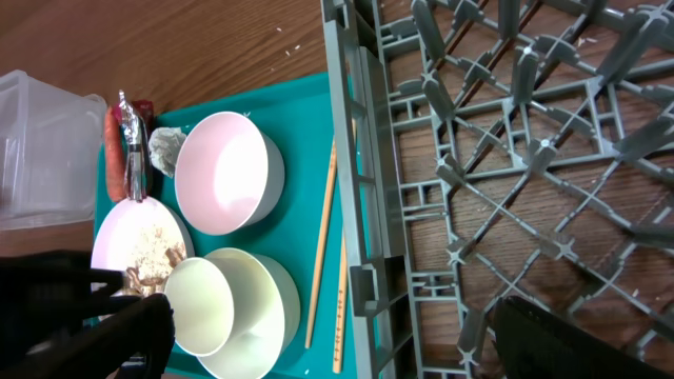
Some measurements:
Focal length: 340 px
Along the approach direction, how far is the teal tray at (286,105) past the fingertips?
[1] 55.4 cm
[2] 106.1 cm
[3] 28.9 cm
3

hmm, the teal tray... left of my hand or right?
[1] left
[2] right
1

How far is the bowl at (230,170) displaced sideways from the gripper fingers?
[1] right 11.6 cm
[2] left 11.6 cm
2

